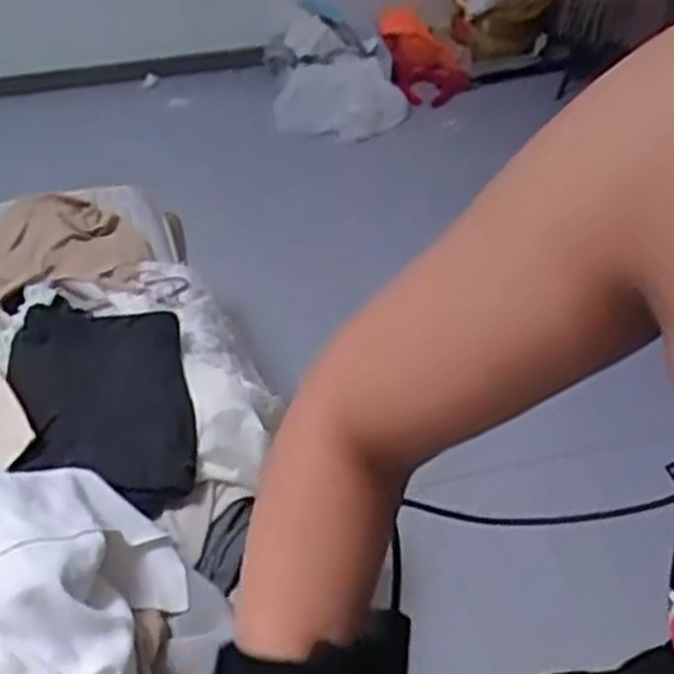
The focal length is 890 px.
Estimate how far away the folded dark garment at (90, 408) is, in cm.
105.7
